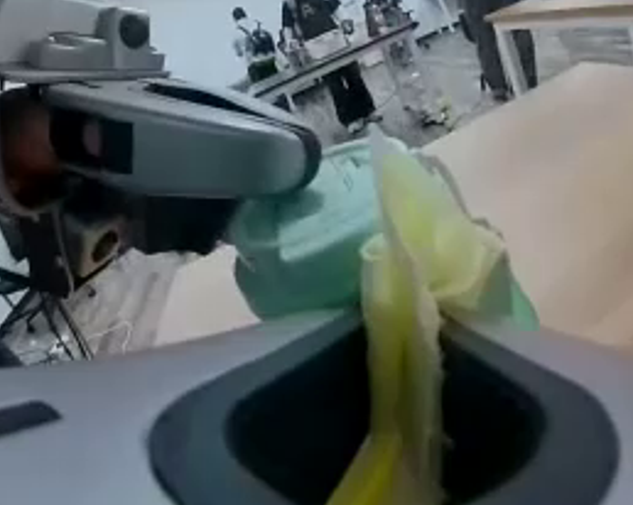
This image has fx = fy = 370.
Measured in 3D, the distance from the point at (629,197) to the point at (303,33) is 294 centimetres.
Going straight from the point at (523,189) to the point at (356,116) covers 275 centimetres.
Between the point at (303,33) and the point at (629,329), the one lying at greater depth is the point at (303,33).
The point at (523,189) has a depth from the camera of 36 centimetres.
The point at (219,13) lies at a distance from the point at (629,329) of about 551 centimetres.
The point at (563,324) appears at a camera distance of 24 centimetres.
